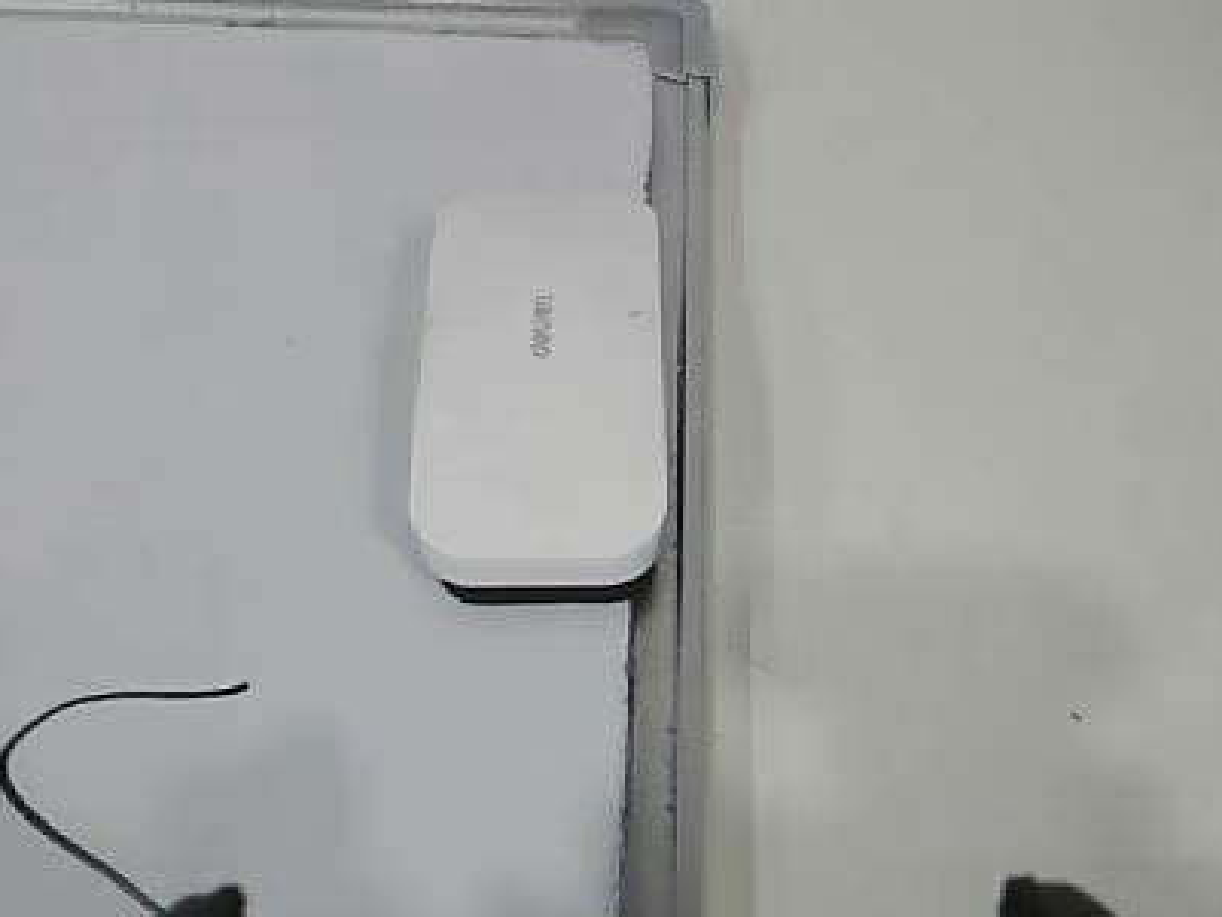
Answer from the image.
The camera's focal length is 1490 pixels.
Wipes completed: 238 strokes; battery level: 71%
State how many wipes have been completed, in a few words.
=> 238 strokes
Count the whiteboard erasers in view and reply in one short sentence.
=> There is one whiteboard eraser in view.
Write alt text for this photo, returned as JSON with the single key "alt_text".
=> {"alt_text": "A white eraser with a dark underside rests on a whiteboard near its grey frame, above and to the right of a curved black line."}
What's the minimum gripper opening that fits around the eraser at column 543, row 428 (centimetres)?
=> approximately 6.1 centimetres
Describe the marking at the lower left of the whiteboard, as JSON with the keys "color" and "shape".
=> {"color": "black", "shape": "curved line"}
